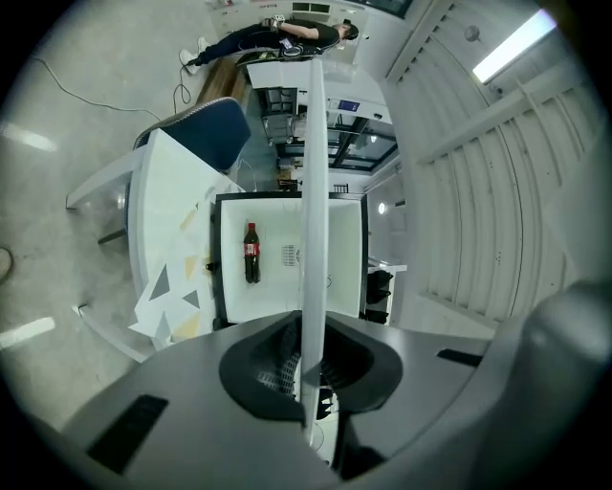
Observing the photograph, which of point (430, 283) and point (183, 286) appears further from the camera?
point (430, 283)

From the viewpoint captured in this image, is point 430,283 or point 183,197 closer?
point 183,197

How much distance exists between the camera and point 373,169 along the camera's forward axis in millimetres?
5376

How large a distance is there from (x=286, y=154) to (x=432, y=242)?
15.327 ft

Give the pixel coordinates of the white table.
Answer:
[163, 240]

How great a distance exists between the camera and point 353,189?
5.771 metres

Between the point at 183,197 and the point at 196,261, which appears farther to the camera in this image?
the point at 196,261

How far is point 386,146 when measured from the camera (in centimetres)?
389.0

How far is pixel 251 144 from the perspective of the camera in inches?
82.52

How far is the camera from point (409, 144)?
157.0 cm

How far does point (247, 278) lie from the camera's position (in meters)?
0.533

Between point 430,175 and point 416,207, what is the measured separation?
1.685 feet

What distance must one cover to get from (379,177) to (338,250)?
602.4cm

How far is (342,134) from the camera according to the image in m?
3.689

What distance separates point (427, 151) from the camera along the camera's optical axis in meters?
1.327

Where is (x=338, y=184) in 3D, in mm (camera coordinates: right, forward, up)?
(1403, 5703, 2479)

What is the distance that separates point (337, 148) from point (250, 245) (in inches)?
203.91

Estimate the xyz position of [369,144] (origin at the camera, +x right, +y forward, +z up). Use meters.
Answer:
(2.064, 3.885, 3.203)
